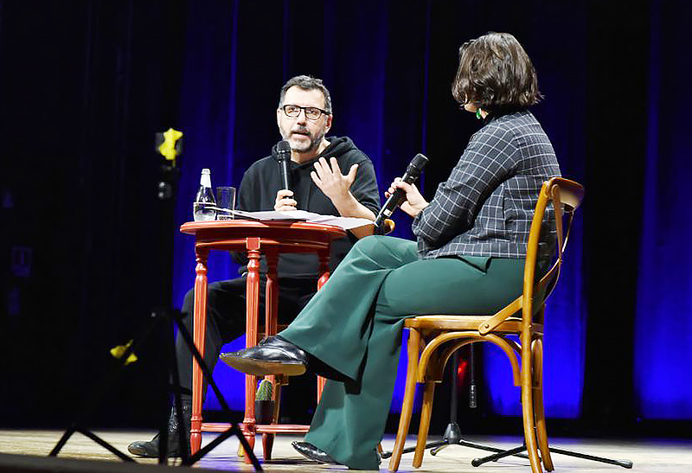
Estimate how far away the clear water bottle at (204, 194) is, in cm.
486.3
